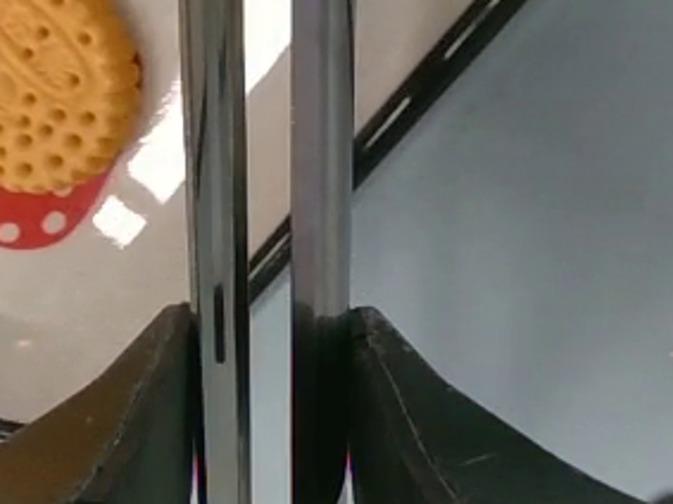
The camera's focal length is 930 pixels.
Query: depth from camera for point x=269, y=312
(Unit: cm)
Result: 18.6 cm.
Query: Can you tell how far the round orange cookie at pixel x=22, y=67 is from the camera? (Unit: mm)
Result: It's 174 mm away.
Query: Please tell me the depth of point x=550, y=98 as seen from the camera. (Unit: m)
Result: It's roughly 0.168 m from the lens.
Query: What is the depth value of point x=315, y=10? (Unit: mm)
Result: Close to 133 mm.
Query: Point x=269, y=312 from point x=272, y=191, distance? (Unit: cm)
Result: Around 2.5 cm, point to point.
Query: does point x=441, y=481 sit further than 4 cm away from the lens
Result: Yes
